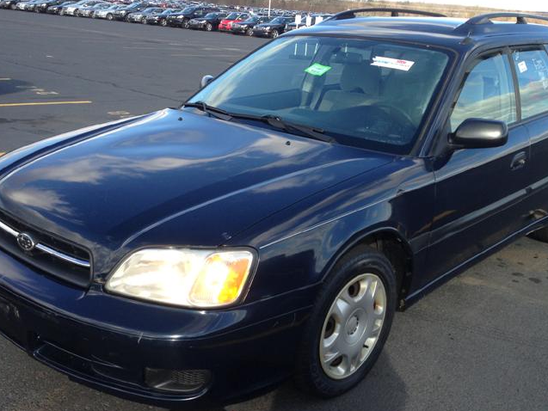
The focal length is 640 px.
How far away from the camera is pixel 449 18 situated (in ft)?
14.7

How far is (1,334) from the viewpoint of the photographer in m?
2.83

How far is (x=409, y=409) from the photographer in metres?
3.01

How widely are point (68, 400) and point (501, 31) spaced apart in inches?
134

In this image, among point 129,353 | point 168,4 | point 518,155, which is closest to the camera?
point 129,353

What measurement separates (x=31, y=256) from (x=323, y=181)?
1299mm

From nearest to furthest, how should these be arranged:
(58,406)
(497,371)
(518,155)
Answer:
1. (58,406)
2. (497,371)
3. (518,155)

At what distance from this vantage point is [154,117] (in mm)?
4023

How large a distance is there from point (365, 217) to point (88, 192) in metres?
1.23

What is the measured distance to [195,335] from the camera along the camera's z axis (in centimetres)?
236

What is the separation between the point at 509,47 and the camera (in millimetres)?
4161

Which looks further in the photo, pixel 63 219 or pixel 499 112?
pixel 499 112

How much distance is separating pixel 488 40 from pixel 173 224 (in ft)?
8.03

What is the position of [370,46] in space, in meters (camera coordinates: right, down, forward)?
(0.59, -0.96, 3.89)

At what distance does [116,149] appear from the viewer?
3.33 meters

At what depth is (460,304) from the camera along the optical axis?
4.18 m

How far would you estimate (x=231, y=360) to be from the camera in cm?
247

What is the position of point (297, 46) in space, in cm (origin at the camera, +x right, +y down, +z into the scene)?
(16, -107, 432)

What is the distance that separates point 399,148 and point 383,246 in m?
0.53

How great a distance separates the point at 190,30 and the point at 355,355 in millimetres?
43873

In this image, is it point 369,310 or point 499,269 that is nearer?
point 369,310

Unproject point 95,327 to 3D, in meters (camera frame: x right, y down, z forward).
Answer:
(-0.66, 0.45, 2.38)
